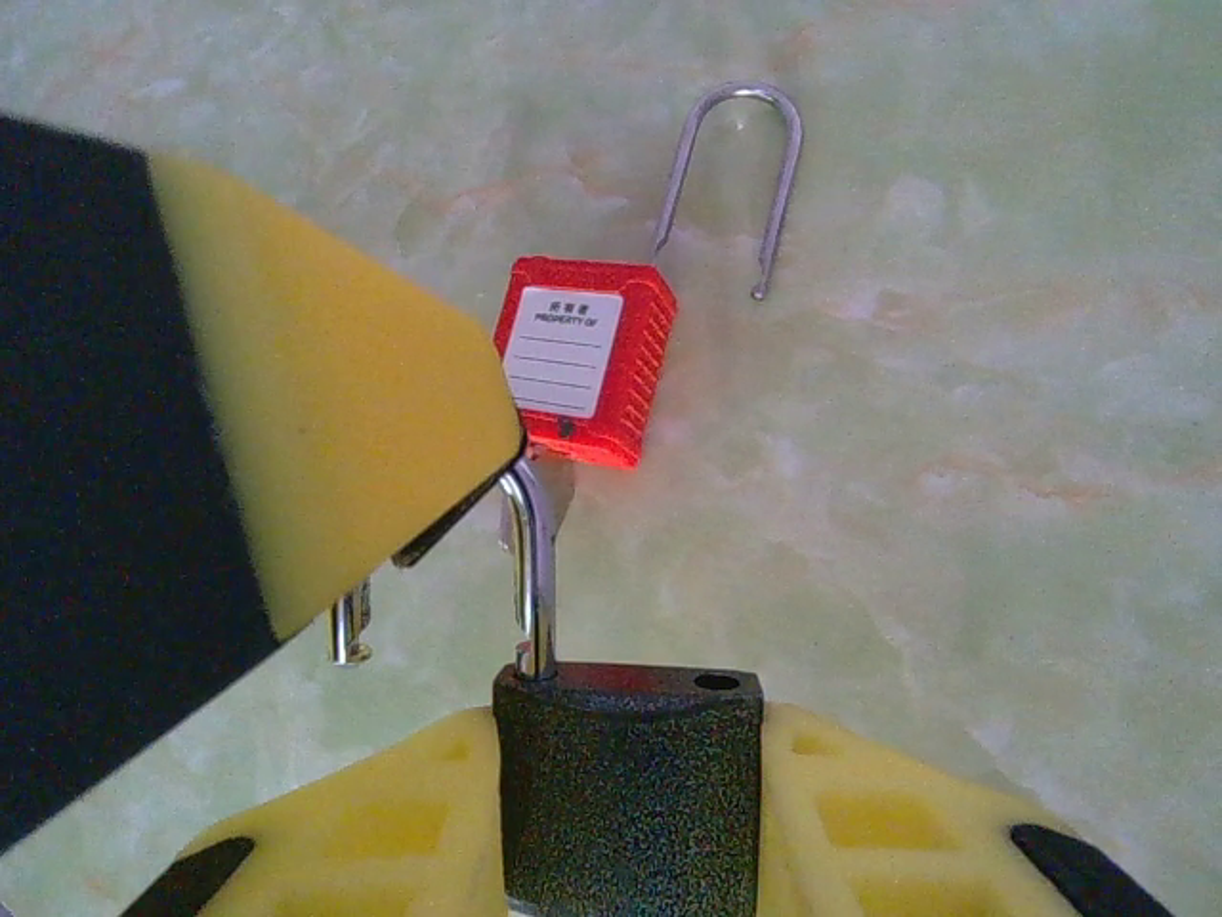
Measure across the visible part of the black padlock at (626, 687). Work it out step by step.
Actual size ~ 3.1 cm
Endpoints: (493, 687), (760, 687)
Apparent size = 760 - 493 = 267 px
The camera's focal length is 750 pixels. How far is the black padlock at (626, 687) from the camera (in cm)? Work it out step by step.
Distance from the camera = focal length * actual size / apparent size = 750 * 3.1 / 267 = 8.7 cm
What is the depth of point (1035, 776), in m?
0.140
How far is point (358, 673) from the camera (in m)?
0.199
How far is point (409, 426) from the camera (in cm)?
6.4
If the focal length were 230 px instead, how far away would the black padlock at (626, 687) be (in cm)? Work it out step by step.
Distance from the camera = focal length * actual size / apparent size = 230 * 3.1 / 267 = 2.7 cm
